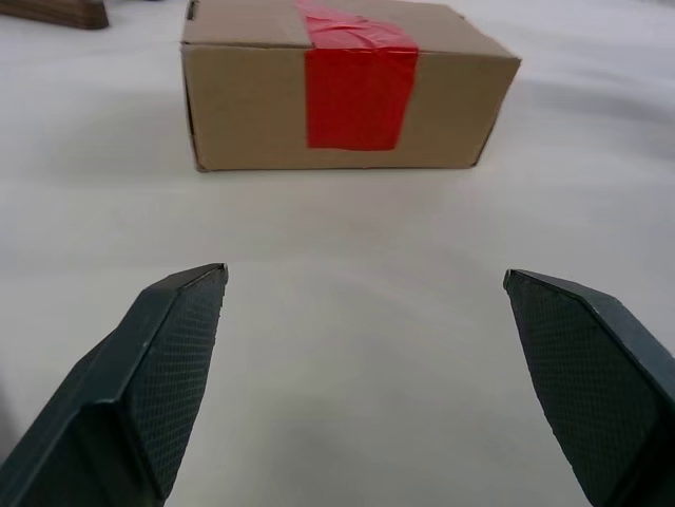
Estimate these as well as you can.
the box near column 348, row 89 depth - 19.2 cm
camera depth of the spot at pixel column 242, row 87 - 18.2 cm
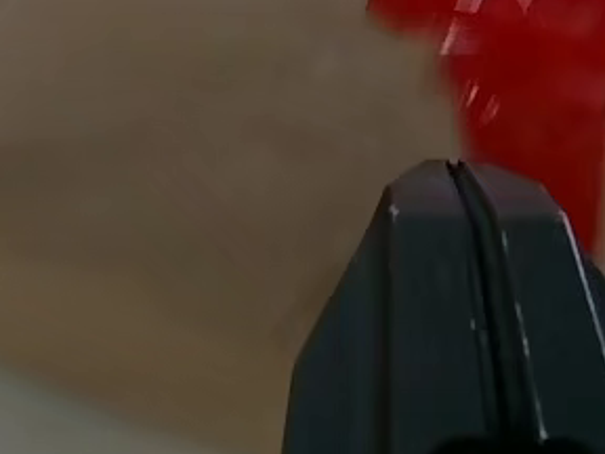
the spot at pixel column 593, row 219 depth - 11.3 cm
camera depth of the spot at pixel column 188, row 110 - 10.2 cm
